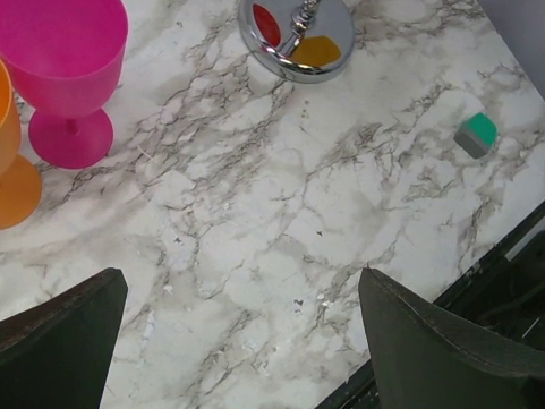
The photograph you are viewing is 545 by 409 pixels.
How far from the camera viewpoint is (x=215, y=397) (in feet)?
1.309

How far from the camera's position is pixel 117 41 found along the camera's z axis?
30.4 centimetres

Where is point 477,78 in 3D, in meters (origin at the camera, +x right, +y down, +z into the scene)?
(0.293, -0.180, 0.646)

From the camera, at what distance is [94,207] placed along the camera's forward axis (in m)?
0.409

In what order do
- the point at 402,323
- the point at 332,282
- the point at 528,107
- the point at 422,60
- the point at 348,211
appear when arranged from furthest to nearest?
the point at 528,107, the point at 422,60, the point at 348,211, the point at 332,282, the point at 402,323

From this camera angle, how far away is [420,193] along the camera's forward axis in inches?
21.65

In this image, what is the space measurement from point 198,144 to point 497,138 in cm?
42.3

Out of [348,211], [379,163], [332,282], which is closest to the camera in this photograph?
[332,282]

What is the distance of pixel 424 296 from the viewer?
0.509 m

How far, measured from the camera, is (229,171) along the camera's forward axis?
0.468m

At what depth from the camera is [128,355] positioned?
1.257ft

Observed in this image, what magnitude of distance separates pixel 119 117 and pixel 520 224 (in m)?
0.519

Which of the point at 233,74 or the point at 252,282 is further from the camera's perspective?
the point at 233,74

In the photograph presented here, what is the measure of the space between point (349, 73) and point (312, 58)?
6.4 cm

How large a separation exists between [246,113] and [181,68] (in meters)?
0.084

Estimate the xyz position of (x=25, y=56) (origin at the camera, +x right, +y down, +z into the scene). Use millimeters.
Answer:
(-179, -108, 320)

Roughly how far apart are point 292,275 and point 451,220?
0.752 feet

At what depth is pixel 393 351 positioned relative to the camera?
112mm

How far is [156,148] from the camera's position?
17.60 inches

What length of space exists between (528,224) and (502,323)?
0.508 ft

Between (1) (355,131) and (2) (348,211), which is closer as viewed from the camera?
(2) (348,211)

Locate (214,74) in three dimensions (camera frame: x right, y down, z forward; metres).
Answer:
(-0.064, -0.144, 0.495)
